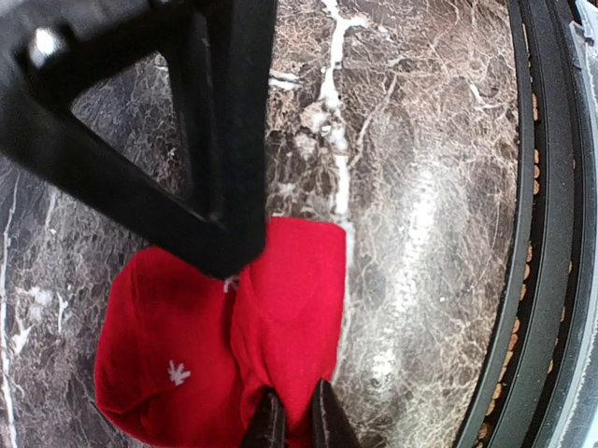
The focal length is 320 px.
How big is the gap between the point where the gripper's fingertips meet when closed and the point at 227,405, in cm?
3.0

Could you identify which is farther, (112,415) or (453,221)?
(453,221)

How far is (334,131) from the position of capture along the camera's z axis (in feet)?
0.418

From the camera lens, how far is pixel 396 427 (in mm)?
103

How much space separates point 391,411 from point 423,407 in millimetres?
13

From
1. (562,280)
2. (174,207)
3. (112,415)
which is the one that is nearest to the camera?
(174,207)

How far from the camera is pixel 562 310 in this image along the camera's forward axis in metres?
0.109

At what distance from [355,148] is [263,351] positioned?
0.085 meters

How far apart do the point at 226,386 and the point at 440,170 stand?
118 millimetres

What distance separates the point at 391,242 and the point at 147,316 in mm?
93

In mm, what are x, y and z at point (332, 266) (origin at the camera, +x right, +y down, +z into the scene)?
(12, 12, 92)

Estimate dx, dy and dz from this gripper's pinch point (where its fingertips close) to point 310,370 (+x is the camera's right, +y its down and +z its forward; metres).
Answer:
(0.003, -0.012, -0.008)

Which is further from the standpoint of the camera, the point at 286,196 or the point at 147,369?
the point at 286,196

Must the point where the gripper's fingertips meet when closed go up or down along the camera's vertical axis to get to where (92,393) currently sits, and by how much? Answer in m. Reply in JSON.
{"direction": "down", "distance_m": 0.021}

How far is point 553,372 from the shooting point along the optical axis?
0.347 feet

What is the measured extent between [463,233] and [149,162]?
0.134m

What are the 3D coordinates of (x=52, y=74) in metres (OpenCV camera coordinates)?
(-0.042, -0.027, 0.041)

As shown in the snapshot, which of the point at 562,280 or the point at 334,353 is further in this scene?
the point at 562,280

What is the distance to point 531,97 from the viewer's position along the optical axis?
13.0 centimetres

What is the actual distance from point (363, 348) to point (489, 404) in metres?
0.065

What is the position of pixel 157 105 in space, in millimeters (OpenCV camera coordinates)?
(-62, -56, 133)

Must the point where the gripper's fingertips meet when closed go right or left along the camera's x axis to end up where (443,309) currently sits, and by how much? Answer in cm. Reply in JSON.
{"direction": "right", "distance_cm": 5.7}

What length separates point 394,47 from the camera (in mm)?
136

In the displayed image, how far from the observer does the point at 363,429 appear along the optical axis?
4.08 inches

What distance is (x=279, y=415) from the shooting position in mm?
70

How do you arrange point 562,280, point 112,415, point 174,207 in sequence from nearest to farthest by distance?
point 174,207
point 112,415
point 562,280

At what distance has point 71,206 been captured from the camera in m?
0.124
